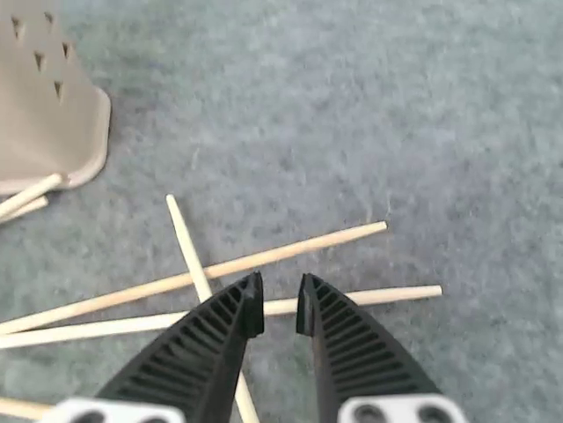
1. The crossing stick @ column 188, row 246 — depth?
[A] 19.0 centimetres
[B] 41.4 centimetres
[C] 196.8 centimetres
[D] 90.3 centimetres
A
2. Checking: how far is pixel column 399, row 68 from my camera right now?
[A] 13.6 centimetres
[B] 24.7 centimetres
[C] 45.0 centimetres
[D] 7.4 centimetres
B
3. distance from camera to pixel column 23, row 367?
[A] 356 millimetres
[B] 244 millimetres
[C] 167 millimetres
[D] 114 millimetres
C
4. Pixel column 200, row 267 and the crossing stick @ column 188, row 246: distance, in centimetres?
1.2 centimetres
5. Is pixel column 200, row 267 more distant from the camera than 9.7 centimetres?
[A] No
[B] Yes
B
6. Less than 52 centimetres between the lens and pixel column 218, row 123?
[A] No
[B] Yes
B
